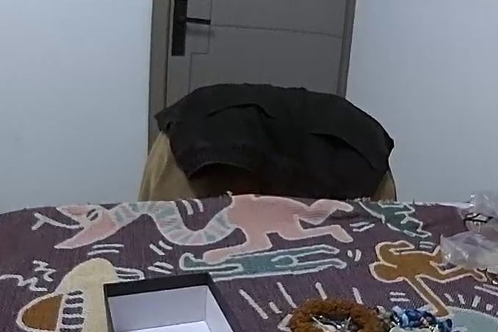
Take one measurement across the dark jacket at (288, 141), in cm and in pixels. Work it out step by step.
Actual span ≈ 48.5 cm
Endpoints: (160, 127), (389, 152)
Apparent span = √((389 - 160)² + (152 - 127)²) = 230 px
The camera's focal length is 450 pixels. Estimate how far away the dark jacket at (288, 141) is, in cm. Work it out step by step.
Depth = focal length · actual span / apparent span = 450 · 48.5 / 230 = 94.9 cm
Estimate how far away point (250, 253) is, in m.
0.608
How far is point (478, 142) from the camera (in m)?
1.228
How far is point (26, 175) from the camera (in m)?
1.789
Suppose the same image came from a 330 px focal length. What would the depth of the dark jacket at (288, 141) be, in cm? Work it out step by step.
Depth = focal length · actual span / apparent span = 330 · 48.5 / 230 = 69.6 cm
